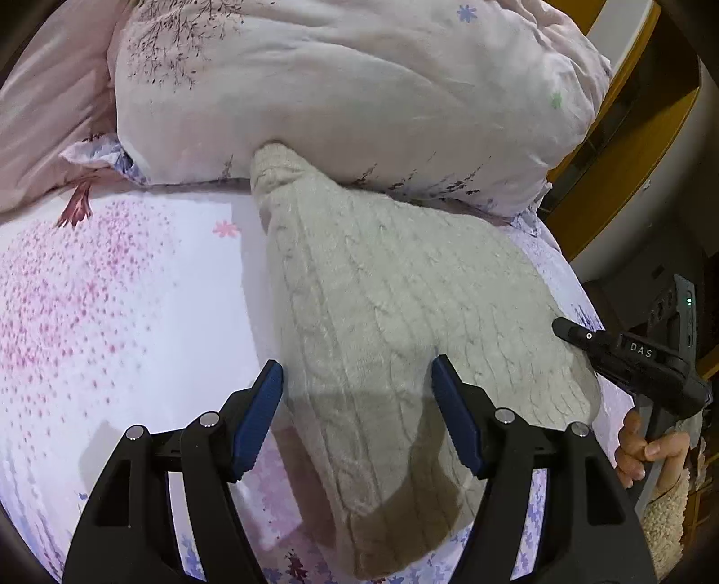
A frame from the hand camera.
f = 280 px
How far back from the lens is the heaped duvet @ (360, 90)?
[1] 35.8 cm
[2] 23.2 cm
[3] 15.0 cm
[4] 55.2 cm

[3]

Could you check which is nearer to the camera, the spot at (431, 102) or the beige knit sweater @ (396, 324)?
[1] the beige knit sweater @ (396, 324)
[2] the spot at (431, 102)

[1]

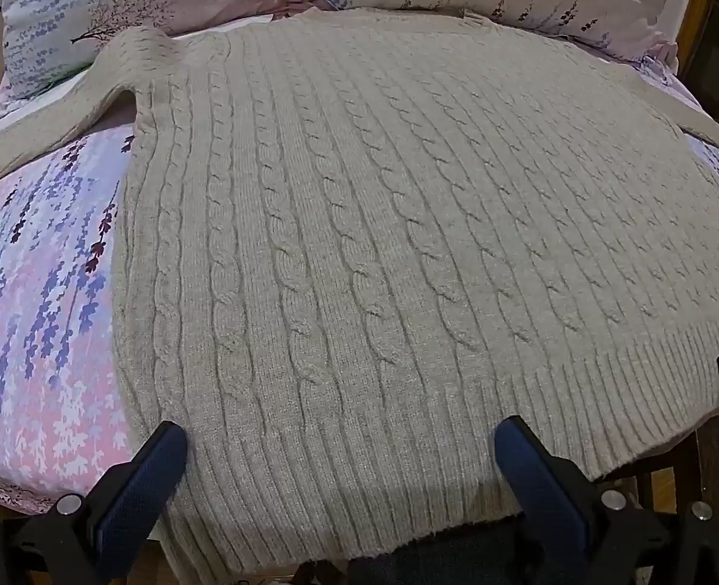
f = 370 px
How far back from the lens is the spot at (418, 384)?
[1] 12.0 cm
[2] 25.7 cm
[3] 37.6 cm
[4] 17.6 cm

[1]

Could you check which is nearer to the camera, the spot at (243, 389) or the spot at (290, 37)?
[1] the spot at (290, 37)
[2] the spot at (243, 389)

[2]

